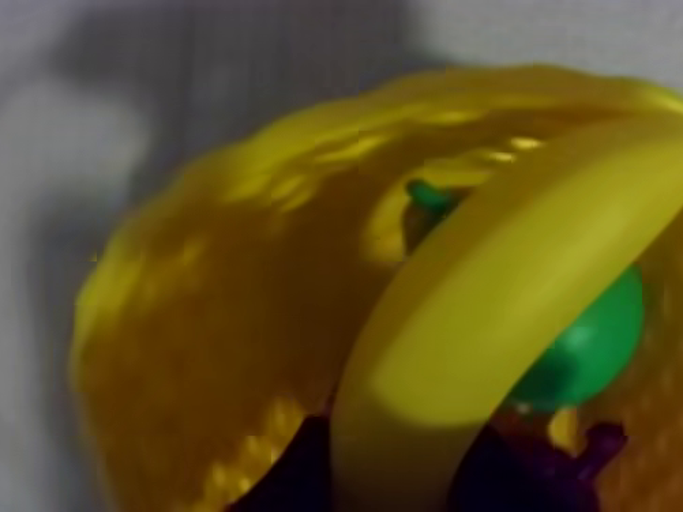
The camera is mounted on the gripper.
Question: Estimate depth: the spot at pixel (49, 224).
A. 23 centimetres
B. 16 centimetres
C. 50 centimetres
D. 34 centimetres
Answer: A.

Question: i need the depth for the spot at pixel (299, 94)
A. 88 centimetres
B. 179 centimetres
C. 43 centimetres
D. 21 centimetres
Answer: D.

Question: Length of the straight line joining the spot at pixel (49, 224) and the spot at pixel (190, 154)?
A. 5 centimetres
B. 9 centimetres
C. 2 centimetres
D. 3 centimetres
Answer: B.

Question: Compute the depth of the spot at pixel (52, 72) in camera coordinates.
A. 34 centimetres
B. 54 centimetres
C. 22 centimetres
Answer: C.

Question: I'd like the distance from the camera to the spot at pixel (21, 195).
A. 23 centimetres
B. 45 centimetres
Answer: A.

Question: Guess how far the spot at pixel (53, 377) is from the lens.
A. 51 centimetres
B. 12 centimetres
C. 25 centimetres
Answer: C.

